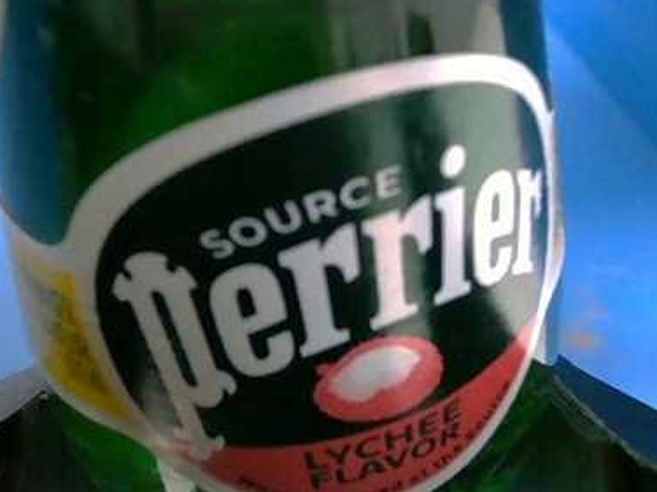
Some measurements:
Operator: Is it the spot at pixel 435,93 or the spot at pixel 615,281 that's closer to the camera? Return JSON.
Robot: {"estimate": "spot at pixel 435,93"}
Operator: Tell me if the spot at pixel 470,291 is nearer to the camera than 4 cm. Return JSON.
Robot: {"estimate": false}
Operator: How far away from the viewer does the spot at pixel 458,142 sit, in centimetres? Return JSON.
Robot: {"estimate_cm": 6.5}
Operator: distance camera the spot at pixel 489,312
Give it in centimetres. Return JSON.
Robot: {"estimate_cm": 7.4}
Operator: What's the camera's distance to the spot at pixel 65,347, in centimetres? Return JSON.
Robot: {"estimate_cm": 7.4}
